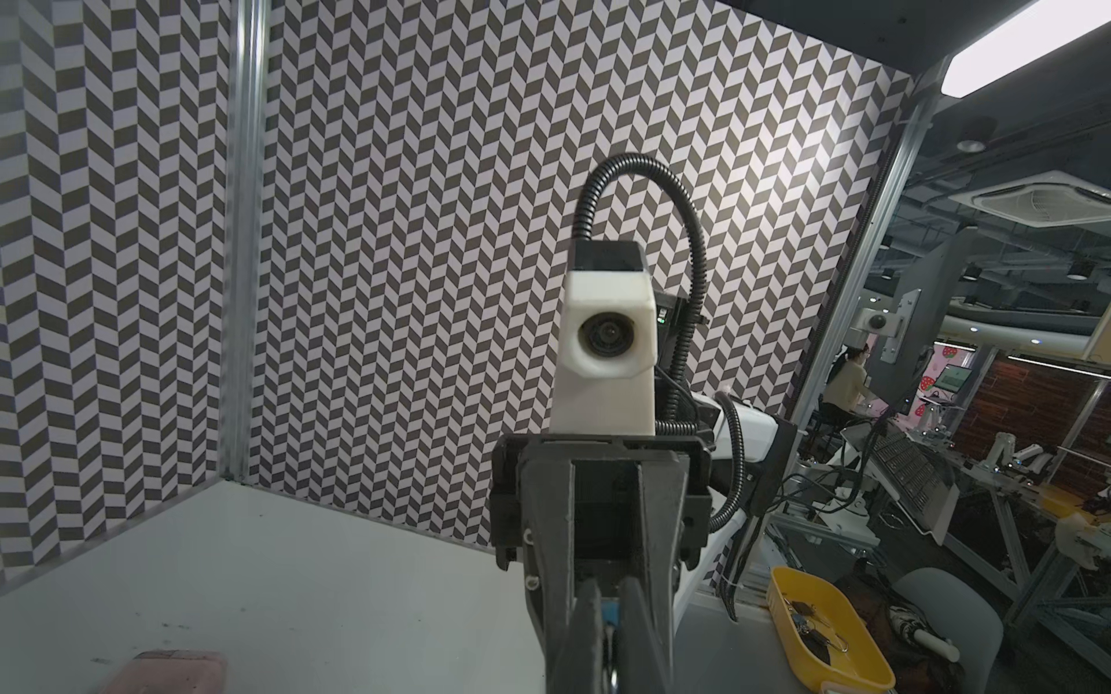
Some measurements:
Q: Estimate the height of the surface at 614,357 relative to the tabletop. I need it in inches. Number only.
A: 19.5
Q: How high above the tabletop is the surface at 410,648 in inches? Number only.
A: 0.0
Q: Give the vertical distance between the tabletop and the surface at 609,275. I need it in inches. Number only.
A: 20.6
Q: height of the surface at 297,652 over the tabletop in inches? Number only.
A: 0.0
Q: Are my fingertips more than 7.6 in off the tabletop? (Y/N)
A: Y
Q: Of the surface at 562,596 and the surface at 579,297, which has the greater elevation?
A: surface at 579,297
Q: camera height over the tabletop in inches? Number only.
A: 20.7
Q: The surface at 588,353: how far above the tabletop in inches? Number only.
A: 19.4
